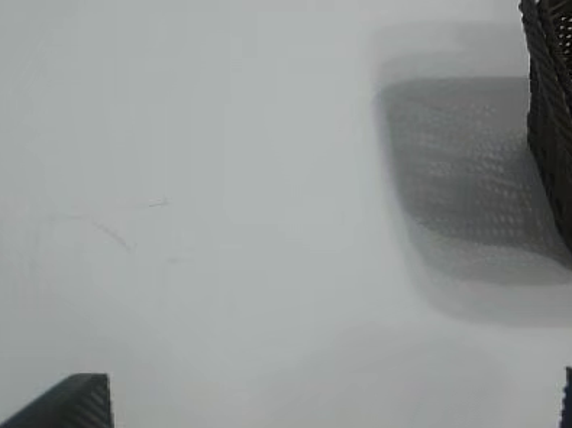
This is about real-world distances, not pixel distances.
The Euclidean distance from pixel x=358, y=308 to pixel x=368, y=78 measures 8 inches.
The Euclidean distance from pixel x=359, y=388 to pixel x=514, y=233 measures 6 inches.
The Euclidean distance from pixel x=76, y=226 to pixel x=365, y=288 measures 7 inches.
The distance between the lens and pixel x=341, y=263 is 17 inches.
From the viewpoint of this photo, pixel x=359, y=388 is 15 inches away.
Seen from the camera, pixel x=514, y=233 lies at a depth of 18 inches.
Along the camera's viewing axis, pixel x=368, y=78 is 21 inches out.
